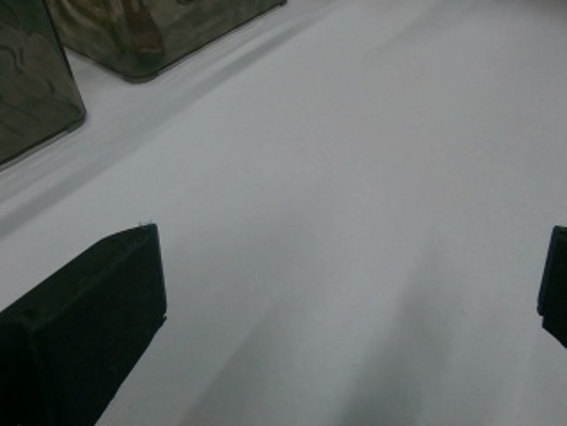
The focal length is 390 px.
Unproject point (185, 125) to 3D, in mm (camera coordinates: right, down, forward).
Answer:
(-49, -44, 200)

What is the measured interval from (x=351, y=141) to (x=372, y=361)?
114 mm

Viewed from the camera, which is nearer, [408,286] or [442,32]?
[408,286]

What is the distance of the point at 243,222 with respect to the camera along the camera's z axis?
0.540 feet

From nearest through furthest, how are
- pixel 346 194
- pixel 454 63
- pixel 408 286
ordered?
pixel 408 286, pixel 346 194, pixel 454 63

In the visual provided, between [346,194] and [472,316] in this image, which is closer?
[472,316]

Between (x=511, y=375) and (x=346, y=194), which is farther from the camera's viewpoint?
(x=346, y=194)

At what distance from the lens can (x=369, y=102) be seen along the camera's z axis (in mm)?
225

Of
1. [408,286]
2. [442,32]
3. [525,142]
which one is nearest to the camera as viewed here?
[408,286]

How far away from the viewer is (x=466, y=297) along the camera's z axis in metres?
0.15

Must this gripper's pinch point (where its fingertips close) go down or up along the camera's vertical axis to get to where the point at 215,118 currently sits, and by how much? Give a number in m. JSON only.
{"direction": "up", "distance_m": 0.057}

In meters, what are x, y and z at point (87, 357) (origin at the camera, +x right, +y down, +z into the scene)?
(-0.031, 0.023, 0.064)

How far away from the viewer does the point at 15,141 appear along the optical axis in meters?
0.17

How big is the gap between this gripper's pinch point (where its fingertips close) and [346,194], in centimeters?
6.9

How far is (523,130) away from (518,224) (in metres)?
0.08

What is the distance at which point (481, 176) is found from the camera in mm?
192

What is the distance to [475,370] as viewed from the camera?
0.13 metres

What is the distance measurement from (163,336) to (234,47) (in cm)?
18.8

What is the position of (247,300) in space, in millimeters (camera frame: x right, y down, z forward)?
(-13, 32, 143)

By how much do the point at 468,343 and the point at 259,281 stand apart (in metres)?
0.08

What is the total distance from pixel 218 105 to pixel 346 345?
142 mm

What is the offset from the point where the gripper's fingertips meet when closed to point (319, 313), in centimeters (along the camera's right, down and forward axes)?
(-0.6, 2.9, 2.9)

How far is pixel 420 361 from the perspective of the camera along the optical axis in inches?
5.20

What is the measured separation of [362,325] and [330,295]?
0.02 metres

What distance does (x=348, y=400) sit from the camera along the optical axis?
0.12m

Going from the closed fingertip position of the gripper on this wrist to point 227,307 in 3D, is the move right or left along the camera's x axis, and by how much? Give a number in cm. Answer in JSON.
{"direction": "left", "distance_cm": 3.9}

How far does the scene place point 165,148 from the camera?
189 millimetres
